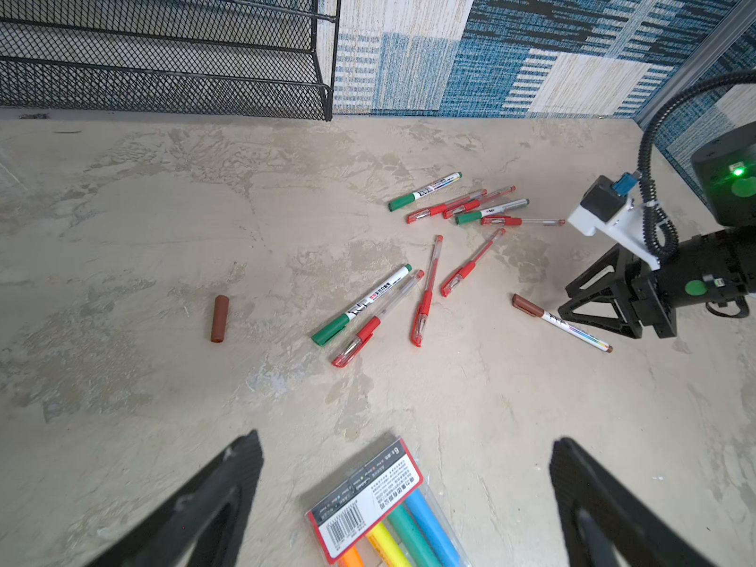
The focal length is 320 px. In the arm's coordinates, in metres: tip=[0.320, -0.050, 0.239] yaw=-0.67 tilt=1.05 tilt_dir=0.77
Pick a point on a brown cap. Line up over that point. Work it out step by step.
Brown cap: at (519, 302)
Where the gripper would land: (346, 479)
Gap right in the picture: about 0.203 m
Gap up in the picture: about 0.182 m
Picture right, in the arm's axes = (cos(yaw), sin(yaw)) = (cos(-0.67), sin(-0.67)) = (0.784, -0.621)
Picture up, in the arm's axes = (-sin(yaw), cos(yaw)) = (0.621, 0.784)
Move = gap right * picture right + gap up * picture up = 0.203 * (0.784, -0.621) + 0.182 * (0.621, 0.784) = (0.272, 0.017) m
Goal = tip + move = (0.320, -0.050) + (0.272, 0.017) = (0.592, -0.033) m
Length of the move = sqrt(0.272^2 + 0.017^2) = 0.273 m
Lined up to begin with (within 0.02 m)? 0.273 >= 0.02, so no
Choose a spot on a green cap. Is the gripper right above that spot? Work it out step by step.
Green cap: at (326, 333)
Where the gripper would land: (346, 479)
Gap right in the picture: about -0.031 m
Gap up in the picture: about 0.120 m
Picture right, in the arm's axes = (cos(yaw), sin(yaw)) = (cos(-0.67), sin(-0.67)) = (0.784, -0.621)
Picture up, in the arm's axes = (-sin(yaw), cos(yaw)) = (0.621, 0.784)
Move = gap right * picture right + gap up * picture up = -0.031 * (0.784, -0.621) + 0.120 * (0.621, 0.784) = (0.050, 0.113) m
Goal = tip + move = (0.320, -0.050) + (0.050, 0.113) = (0.370, 0.063) m
Length of the move = sqrt(0.050^2 + 0.113^2) = 0.124 m
Lined up (within 0.02 m)? 0.124 >= 0.02, so no
